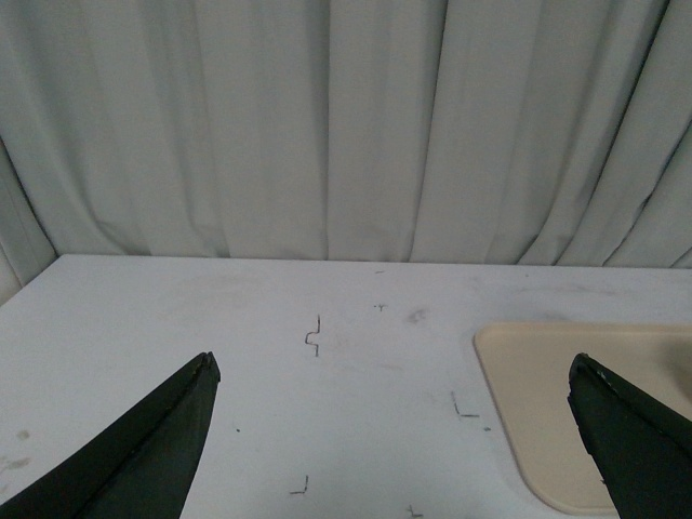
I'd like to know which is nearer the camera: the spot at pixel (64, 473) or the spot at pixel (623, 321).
The spot at pixel (64, 473) is the nearer one.
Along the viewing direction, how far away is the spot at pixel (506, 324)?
Approximately 49.7 centimetres.
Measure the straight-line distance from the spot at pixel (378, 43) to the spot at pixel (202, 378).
43.6 centimetres
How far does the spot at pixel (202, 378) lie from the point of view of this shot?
I'd estimate 9.1 centimetres.
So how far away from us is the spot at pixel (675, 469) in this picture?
Looks like 7.2 centimetres.
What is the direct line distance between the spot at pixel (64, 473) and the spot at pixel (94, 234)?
That's roughly 63.0 centimetres.
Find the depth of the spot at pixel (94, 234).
Looks like 60.5 centimetres.
